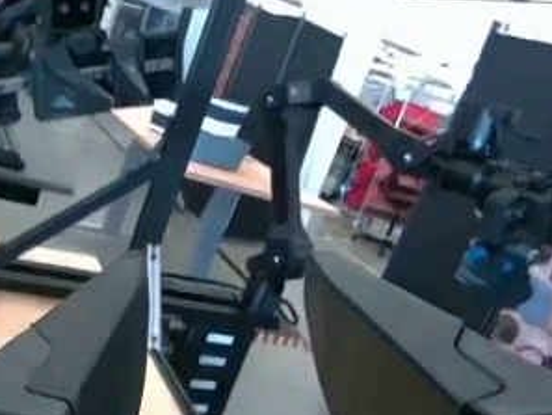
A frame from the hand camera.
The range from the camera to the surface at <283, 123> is forty-two inches.
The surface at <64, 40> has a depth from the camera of eighteen inches.
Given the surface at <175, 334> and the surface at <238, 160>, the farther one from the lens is the surface at <238, 160>.
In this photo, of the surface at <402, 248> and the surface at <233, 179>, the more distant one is the surface at <402, 248>.
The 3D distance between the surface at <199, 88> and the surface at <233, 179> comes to sixty-five inches.
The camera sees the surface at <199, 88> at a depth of thirty-three inches.
